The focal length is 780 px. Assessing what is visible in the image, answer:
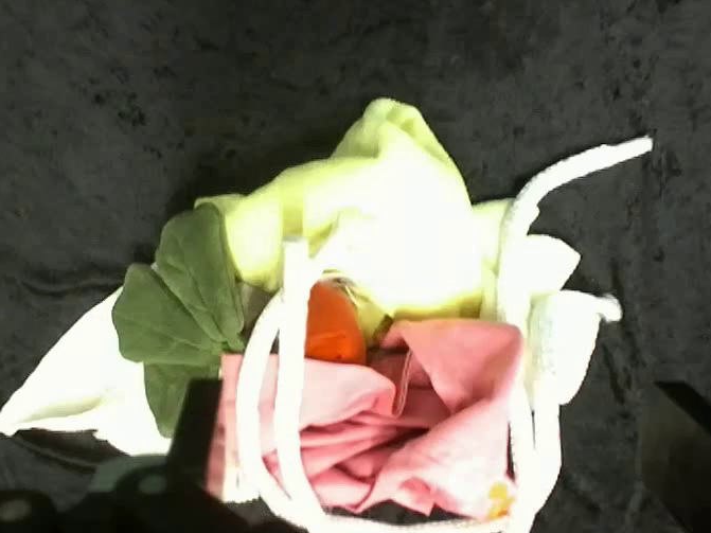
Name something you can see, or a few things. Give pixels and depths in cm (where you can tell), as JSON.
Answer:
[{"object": "white rope", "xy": [251, 412]}, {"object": "yellow-green towel", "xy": [408, 223], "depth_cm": 46.0}, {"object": "pink shirt", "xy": [456, 423], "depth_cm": 43.4}]

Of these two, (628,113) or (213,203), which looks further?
(628,113)

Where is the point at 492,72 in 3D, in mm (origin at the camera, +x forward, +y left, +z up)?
(503, -84, 121)

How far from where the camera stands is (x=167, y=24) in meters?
0.446

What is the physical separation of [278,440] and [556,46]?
298 millimetres

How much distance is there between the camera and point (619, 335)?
0.619m

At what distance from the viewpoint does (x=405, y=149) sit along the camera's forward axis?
44.6 cm

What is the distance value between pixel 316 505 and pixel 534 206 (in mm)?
246

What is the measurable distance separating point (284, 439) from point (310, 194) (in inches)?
5.47

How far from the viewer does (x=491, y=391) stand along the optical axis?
1.458 ft

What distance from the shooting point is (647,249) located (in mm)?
590

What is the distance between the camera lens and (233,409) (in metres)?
0.448

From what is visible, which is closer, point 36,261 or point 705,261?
point 36,261

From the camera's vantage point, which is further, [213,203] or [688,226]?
[688,226]

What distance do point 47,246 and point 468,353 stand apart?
0.891ft

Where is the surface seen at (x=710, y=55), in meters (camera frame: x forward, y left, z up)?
(0.531, -0.227, 0.136)

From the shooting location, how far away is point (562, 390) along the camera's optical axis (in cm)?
59.6

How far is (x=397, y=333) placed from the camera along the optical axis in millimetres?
482
